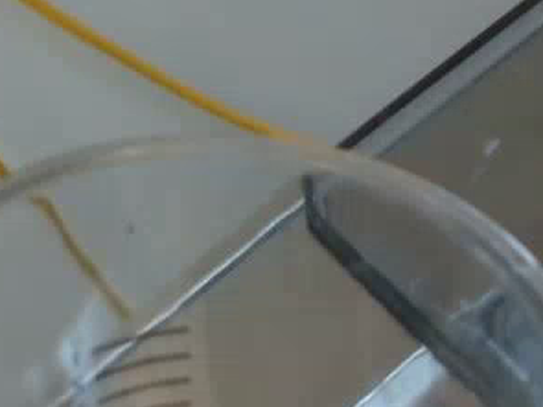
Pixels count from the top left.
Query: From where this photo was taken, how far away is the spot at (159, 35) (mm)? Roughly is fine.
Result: The estimated depth of the spot at (159, 35) from the camera is 932 mm.
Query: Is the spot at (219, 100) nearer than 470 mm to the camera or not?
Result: No.
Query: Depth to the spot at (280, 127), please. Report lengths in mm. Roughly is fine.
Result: In this image, the depth of the spot at (280, 127) is roughly 1032 mm.
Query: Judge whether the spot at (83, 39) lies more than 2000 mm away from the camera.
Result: No.
